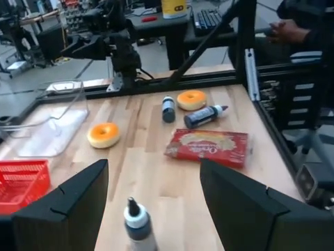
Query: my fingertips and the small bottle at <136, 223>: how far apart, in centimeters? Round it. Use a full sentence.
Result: The gap between the jaw tips and the small bottle at <136, 223> is about 19cm.
